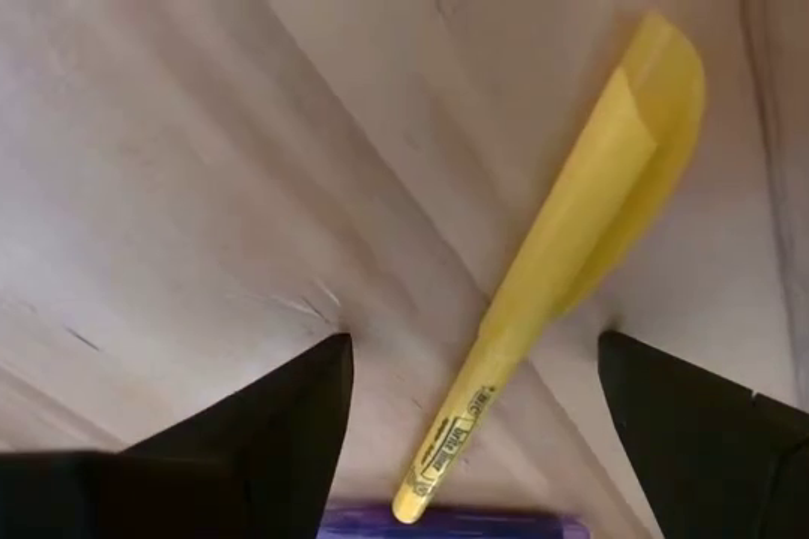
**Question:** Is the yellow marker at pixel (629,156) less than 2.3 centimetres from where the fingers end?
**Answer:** No

